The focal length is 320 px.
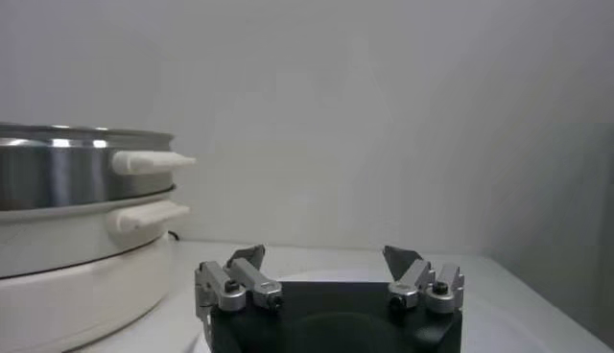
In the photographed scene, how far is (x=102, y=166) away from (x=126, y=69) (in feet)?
1.588

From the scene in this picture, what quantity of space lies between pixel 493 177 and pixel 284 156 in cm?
41.5

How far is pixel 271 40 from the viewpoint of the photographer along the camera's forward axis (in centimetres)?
63.7

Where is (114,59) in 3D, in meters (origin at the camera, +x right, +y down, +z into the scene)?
(-0.424, -0.260, 0.683)

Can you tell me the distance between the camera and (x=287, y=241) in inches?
26.59

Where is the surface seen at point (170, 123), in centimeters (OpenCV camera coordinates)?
(-30.2, -12.3, 68.2)

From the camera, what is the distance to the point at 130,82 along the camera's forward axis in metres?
0.684

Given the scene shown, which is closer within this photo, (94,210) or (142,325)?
(94,210)

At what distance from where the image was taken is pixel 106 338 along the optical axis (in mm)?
328

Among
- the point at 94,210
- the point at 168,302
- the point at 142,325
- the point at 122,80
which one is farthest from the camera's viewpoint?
the point at 122,80

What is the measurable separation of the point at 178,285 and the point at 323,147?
0.361 metres

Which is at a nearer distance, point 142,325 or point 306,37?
point 142,325

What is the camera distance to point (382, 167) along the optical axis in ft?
2.090

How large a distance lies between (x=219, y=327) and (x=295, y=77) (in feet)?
1.880

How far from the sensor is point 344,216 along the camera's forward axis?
2.156 feet

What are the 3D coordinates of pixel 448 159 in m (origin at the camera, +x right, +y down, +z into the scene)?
(0.270, -0.040, 0.622)

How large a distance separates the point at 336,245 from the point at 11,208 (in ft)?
1.691

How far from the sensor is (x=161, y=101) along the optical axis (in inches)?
26.73

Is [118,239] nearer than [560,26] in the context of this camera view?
Yes

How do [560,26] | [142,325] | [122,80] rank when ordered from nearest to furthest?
1. [142,325]
2. [560,26]
3. [122,80]

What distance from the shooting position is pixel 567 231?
2.018ft

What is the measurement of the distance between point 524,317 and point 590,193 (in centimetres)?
38.0

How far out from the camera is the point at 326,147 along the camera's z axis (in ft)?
2.117
